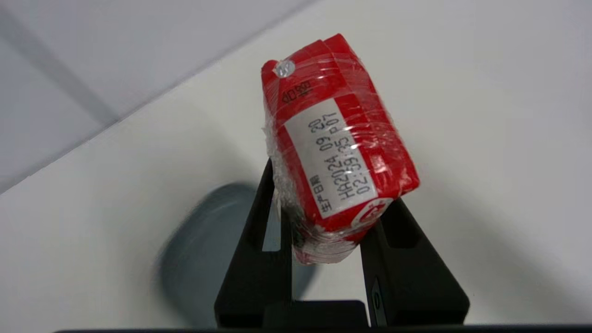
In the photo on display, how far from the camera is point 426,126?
0.342 meters

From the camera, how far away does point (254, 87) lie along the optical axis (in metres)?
0.404

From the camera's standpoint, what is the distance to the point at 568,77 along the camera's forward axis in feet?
1.149

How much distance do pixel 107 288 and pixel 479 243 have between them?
0.362 metres

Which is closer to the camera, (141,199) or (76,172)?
(141,199)

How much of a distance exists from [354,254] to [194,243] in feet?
0.524

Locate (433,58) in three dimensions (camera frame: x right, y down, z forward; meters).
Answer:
(0.175, -0.149, 0.392)

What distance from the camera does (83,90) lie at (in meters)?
0.345

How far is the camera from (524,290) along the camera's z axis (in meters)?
0.251

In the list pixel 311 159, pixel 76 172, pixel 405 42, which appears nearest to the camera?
pixel 311 159

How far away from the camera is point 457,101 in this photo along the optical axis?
35.4 centimetres

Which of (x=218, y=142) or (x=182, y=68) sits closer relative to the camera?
(x=218, y=142)

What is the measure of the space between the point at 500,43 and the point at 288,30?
29.2cm

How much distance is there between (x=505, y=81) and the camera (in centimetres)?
35.9

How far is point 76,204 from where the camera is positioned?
347mm

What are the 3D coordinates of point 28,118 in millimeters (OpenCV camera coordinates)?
(-305, -59, 332)

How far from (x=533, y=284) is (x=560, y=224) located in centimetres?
6.6

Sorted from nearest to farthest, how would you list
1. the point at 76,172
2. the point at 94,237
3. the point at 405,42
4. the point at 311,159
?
the point at 311,159 < the point at 94,237 < the point at 76,172 < the point at 405,42

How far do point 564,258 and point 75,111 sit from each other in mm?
533

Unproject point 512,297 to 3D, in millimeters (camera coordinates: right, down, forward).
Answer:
(179, 107, 250)

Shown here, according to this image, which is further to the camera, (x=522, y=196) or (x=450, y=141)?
(x=450, y=141)

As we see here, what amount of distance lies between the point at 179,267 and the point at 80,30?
26.1cm

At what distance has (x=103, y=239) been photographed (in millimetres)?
321
